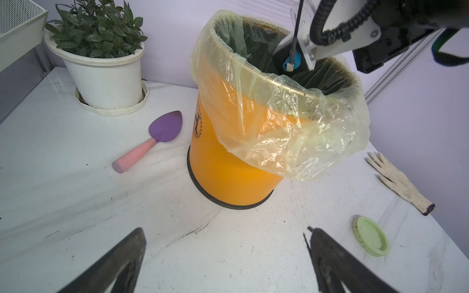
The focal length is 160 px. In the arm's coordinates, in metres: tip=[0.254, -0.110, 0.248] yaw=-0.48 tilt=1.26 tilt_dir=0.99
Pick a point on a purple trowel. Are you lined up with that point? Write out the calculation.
Purple trowel: at (165, 127)
Going straight down, the gripper lands at: (189, 286)
Gap right in the picture ~ -0.113 m
Gap up in the picture ~ 0.293 m
Picture right, in the arm's axes = (cos(yaw), sin(yaw)) = (cos(-0.48), sin(-0.48)) = (0.887, -0.462)
Picture up, in the arm's axes = (-sin(yaw), cos(yaw)) = (0.462, 0.887)
Move = gap right * picture right + gap up * picture up = -0.113 * (0.887, -0.462) + 0.293 * (0.462, 0.887) = (0.035, 0.312) m
Target = tip + move = (0.254, -0.110) + (0.035, 0.312) = (0.289, 0.202) m
Distance to move = sqrt(0.035**2 + 0.312**2) = 0.314 m
Lined up (within 0.02 m)? 0.314 >= 0.02, so no
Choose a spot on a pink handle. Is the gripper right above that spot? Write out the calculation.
Pink handle: at (134, 155)
Going straight down, the gripper lands at: (189, 286)
Gap right in the picture ~ -0.145 m
Gap up in the picture ~ 0.188 m
Picture right, in the arm's axes = (cos(yaw), sin(yaw)) = (cos(-0.48), sin(-0.48)) = (0.887, -0.462)
Picture up, in the arm's axes = (-sin(yaw), cos(yaw)) = (0.462, 0.887)
Move = gap right * picture right + gap up * picture up = -0.145 * (0.887, -0.462) + 0.188 * (0.462, 0.887) = (-0.042, 0.234) m
Target = tip + move = (0.254, -0.110) + (-0.042, 0.234) = (0.212, 0.124) m
Distance to move = sqrt((-0.042)**2 + 0.234**2) = 0.238 m
Lined up (within 0.02 m)? 0.238 >= 0.02, so no
